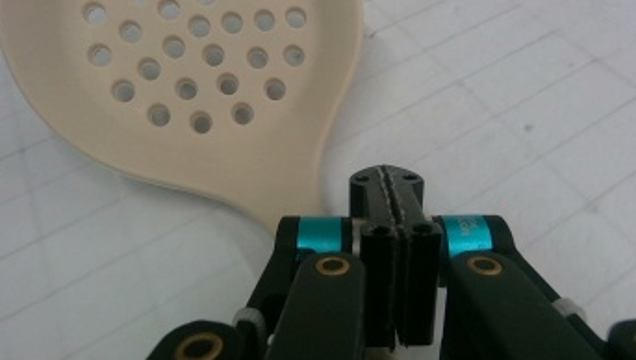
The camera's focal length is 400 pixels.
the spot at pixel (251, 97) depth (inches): 4.7
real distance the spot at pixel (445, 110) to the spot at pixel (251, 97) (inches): 2.5
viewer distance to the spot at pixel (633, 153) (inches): 4.6
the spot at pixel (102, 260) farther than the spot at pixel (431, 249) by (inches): 1.8
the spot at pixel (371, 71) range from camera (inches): 5.8
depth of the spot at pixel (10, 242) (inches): 5.0
